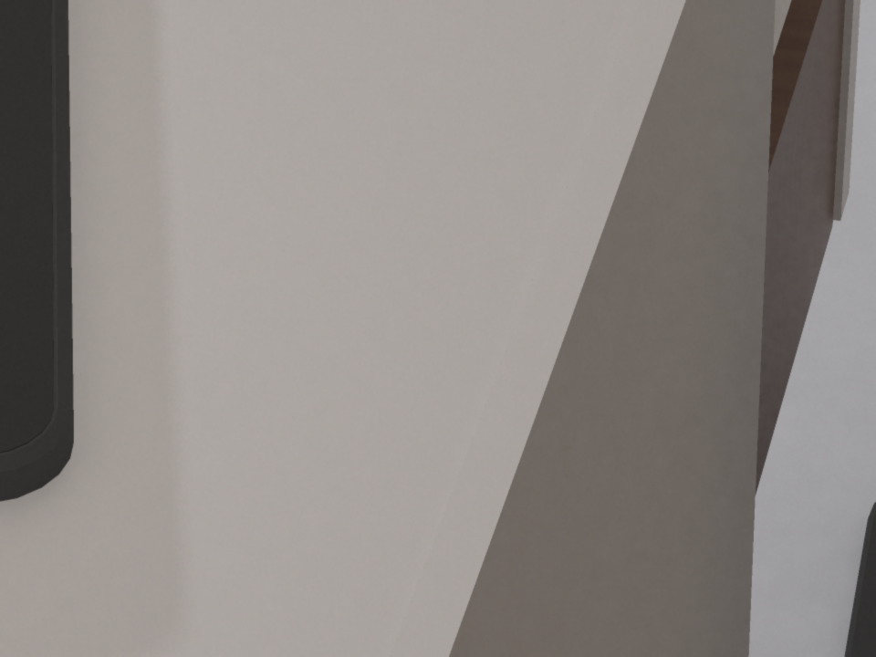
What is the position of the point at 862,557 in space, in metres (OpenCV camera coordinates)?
(0.140, 0.076, 1.169)

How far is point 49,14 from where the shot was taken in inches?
20.91

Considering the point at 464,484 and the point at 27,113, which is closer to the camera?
the point at 464,484

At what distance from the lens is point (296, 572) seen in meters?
0.452

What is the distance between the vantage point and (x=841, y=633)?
1155 mm

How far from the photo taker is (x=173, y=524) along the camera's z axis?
1.507ft

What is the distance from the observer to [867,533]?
117.8cm

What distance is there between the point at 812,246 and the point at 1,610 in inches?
17.54

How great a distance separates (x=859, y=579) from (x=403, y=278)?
0.687 m

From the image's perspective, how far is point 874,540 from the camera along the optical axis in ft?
3.849

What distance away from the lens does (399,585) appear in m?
0.450

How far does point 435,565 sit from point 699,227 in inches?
6.05

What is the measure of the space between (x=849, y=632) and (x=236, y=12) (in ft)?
2.096

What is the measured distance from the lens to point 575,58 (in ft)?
1.748

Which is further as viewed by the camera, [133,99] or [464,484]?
[133,99]

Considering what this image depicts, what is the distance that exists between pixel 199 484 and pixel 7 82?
84 mm

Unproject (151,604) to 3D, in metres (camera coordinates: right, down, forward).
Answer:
(-0.036, 0.035, 0.448)

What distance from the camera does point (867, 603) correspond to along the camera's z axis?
1151mm

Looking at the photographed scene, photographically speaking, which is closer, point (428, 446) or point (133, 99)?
point (428, 446)

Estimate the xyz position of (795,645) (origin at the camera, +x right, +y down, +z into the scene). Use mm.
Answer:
(116, 103, 1152)

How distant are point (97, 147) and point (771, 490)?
2.333 feet
